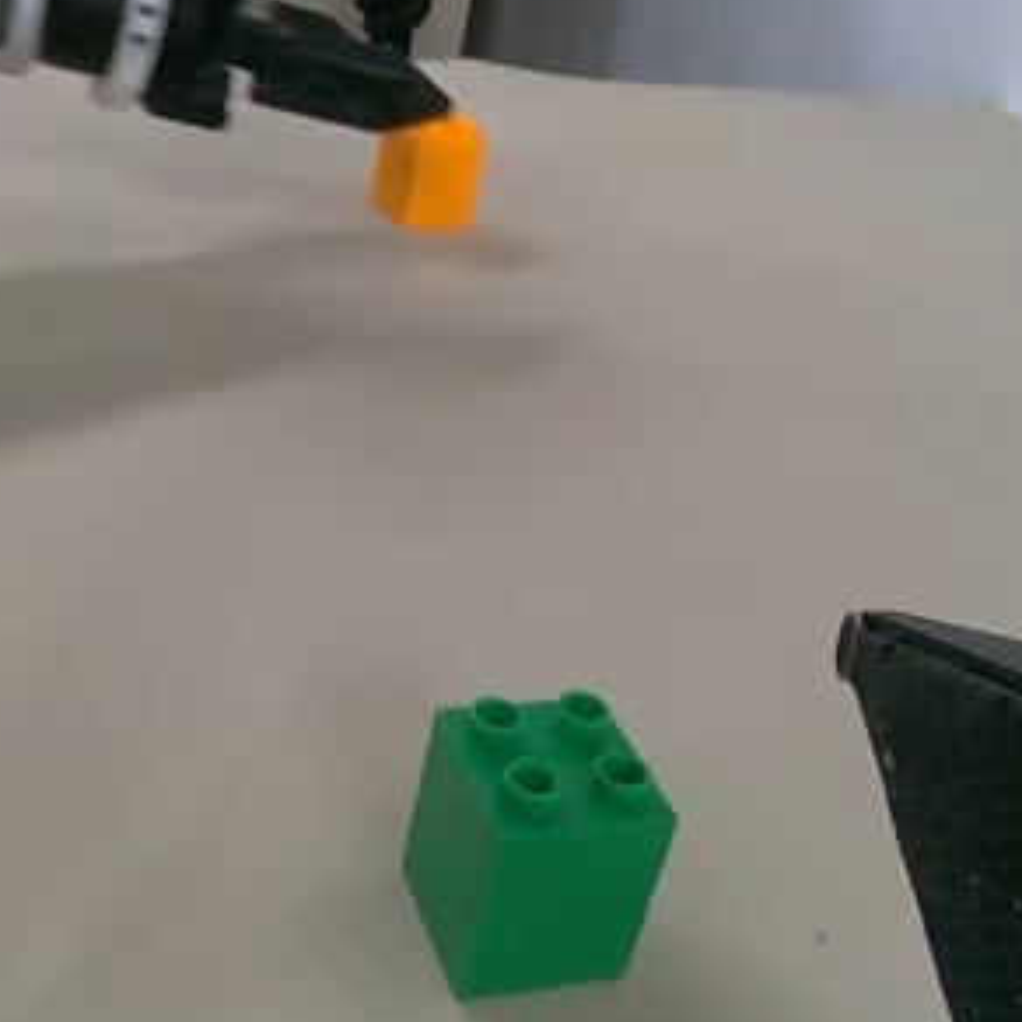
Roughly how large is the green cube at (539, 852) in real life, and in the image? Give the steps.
Actual size ≈ 4.8 cm
Edge pixels: (528, 701), (550, 987)
Apparent size = √((550 − 528)² + (987 − 701)²) = 287 px
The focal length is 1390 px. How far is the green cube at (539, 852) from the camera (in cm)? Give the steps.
Depth = focal length × actual size / apparent size = 1390 × 4.8 / 287 = 23.2 cm
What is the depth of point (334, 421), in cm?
39.6
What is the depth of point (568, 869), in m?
0.22
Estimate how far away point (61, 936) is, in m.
0.23
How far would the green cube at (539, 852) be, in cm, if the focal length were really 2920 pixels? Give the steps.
Depth = focal length × actual size / apparent size = 2920 × 4.8 / 287 = 48.8 cm
